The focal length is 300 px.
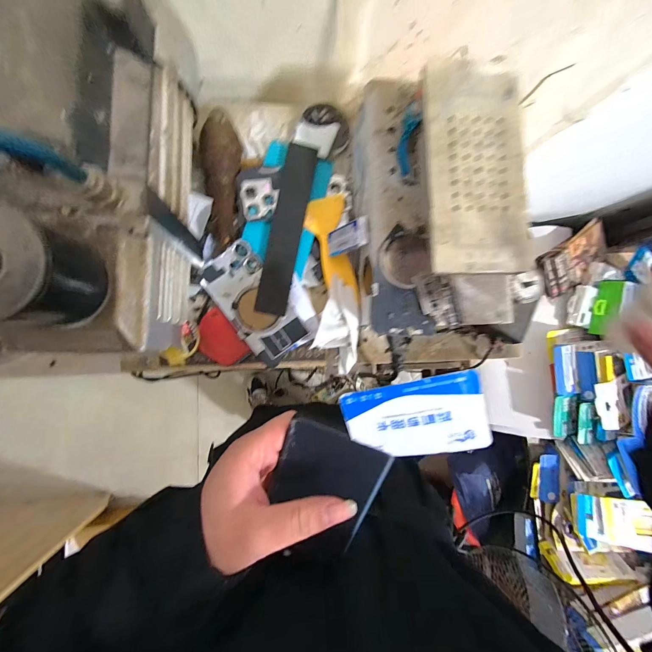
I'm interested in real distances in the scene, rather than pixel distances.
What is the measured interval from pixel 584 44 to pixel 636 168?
68.7 cm

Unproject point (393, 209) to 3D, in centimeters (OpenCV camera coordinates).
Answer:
(6.3, -10.9, 27.8)

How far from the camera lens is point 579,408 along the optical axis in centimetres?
74.8

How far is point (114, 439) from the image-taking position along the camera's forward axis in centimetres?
125.5

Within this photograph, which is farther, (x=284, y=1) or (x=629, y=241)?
(x=629, y=241)

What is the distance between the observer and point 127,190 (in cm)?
18.0

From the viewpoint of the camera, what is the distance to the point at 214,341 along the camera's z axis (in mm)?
324

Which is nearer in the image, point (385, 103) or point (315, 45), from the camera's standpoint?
point (385, 103)

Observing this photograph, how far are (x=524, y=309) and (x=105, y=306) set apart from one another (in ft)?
1.29

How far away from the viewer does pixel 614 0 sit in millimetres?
303

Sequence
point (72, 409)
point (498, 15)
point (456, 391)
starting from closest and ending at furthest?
point (456, 391) → point (498, 15) → point (72, 409)

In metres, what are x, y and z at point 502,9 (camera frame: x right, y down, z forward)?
(0.185, -0.332, 0.311)

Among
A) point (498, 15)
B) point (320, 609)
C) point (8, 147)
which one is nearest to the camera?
point (8, 147)

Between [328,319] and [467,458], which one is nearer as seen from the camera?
[328,319]

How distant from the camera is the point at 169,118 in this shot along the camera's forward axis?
0.23 meters

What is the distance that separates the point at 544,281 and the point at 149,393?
1529 mm

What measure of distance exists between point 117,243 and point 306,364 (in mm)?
213

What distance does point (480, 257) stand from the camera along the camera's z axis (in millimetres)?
227

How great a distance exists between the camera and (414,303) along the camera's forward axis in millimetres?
273

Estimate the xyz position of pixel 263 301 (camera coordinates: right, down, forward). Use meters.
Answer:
(-0.066, -0.026, 0.315)

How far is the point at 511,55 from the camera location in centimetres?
35.8

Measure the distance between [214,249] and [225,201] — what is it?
0.05 metres

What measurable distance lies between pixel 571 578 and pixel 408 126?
1083mm
